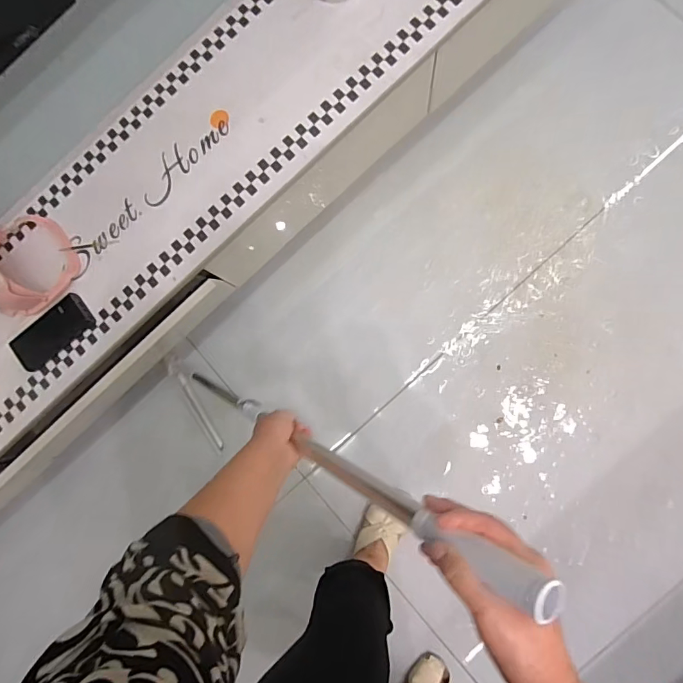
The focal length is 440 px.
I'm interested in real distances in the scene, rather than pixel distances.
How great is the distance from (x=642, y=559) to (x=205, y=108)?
132.6cm

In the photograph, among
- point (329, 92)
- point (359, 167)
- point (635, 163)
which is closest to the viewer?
point (329, 92)

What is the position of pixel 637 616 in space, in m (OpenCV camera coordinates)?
(0.672, 0.624, 1.004)

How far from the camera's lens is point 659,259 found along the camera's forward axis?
107.0 centimetres

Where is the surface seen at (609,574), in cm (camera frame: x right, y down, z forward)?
(61.7, 53.6, 102.0)

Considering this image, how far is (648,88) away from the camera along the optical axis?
109.7cm

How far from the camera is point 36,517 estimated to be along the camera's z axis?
1161mm

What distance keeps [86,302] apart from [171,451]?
0.536 metres

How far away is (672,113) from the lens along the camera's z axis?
109.5cm

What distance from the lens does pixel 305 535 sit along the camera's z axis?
3.895ft

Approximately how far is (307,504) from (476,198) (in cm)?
92.0

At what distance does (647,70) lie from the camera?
1097 millimetres

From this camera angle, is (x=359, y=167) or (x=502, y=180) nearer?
(x=359, y=167)

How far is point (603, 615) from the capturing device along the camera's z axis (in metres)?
1.015

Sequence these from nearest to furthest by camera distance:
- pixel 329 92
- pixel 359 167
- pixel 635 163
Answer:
pixel 329 92 → pixel 359 167 → pixel 635 163

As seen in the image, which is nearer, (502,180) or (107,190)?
(107,190)

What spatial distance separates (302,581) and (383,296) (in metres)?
0.771

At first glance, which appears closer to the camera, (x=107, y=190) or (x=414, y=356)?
(x=107, y=190)

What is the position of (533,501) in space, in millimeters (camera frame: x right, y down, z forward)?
(459, 382, 1061)

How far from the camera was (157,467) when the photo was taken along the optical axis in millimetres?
1181

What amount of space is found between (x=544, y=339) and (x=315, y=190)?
0.657 m

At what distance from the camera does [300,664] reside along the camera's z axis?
0.585 m

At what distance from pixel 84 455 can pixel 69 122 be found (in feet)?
2.700
